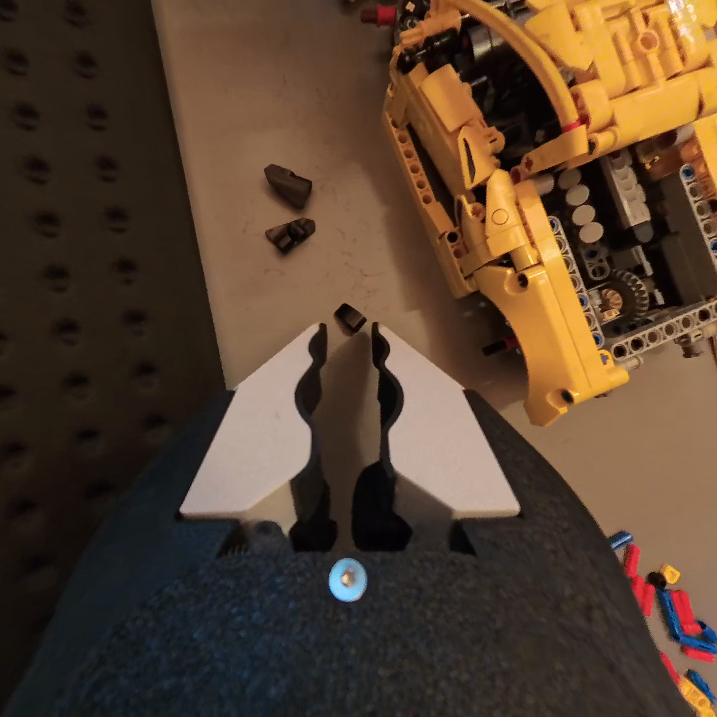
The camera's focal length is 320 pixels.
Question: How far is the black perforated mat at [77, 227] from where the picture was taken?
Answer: 12.6 cm

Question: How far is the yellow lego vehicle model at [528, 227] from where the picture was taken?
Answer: 12.1 cm

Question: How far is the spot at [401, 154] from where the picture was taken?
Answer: 15.5 cm

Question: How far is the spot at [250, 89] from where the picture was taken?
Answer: 15.7 cm

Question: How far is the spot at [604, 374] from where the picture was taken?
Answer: 12.3 cm

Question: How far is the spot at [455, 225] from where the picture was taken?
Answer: 16.5 cm

